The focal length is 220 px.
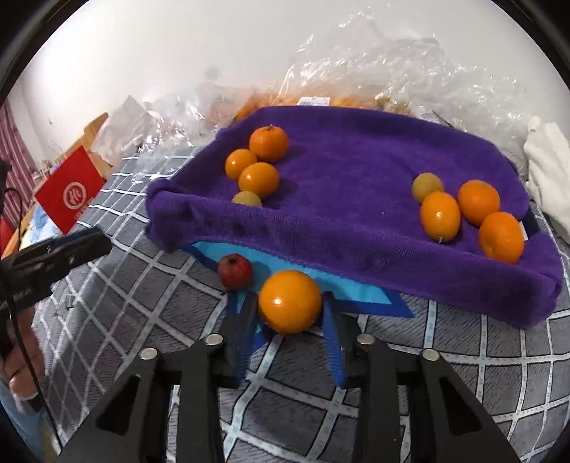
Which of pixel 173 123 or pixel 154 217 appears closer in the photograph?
pixel 154 217

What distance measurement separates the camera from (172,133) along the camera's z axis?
0.973 feet

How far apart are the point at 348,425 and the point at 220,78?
0.593 meters

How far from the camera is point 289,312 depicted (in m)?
0.100

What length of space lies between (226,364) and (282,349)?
1.95 inches

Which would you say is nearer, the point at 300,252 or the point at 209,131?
the point at 300,252

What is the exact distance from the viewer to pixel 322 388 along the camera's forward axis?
9.4cm

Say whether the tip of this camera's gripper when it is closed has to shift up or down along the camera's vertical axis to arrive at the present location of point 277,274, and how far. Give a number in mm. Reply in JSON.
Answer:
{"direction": "up", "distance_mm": 20}

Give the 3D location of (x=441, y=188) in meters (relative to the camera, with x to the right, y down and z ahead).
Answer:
(0.118, -0.042, 0.137)

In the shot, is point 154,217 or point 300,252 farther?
point 154,217

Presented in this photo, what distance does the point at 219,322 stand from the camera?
12.5 centimetres

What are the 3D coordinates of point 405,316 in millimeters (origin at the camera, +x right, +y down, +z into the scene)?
(68, 43, 110)

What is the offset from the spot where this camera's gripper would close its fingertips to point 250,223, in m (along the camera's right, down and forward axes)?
(-0.025, -0.048, 0.005)

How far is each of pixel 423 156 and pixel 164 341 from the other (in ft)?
0.971

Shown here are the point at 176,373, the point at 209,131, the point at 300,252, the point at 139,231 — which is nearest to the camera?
the point at 176,373

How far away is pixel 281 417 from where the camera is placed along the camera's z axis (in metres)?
0.085

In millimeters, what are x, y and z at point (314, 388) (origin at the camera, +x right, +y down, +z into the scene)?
(13, 75, 94)

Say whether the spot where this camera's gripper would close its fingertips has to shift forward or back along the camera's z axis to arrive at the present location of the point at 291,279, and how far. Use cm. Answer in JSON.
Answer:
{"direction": "back", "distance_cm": 2.0}

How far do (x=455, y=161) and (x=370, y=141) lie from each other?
0.108 meters

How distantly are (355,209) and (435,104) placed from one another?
0.239 metres

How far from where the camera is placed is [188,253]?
0.163 m

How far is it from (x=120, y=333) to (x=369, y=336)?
17.1 centimetres

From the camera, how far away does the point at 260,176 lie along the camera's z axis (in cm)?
16.9

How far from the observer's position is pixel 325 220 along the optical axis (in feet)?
0.378

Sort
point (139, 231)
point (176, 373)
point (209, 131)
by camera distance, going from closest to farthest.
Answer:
1. point (176, 373)
2. point (139, 231)
3. point (209, 131)

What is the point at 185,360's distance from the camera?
62mm

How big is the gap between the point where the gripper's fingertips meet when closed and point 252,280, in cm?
3.0
